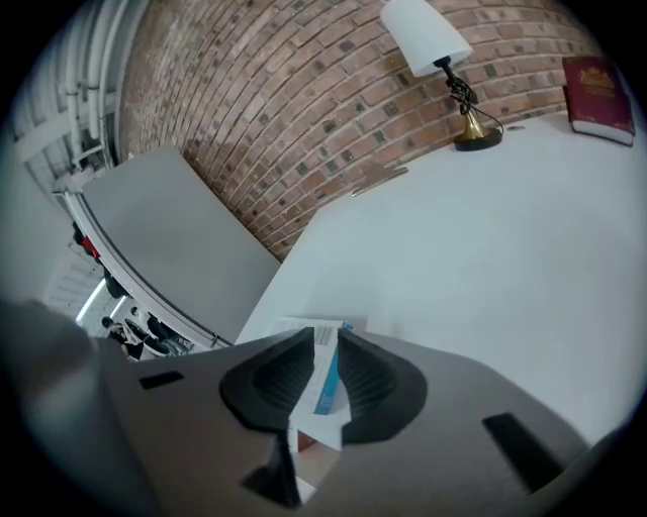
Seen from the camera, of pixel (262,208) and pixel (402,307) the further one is pixel (262,208).
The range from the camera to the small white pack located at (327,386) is 12.1 centimetres.
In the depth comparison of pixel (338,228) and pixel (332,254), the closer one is pixel (332,254).
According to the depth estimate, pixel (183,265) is 46.0 centimetres from the camera.
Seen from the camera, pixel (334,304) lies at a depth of 20.2 centimetres.
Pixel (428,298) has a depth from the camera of 12.9 centimetres.
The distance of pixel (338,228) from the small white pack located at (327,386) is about 31.6 centimetres.
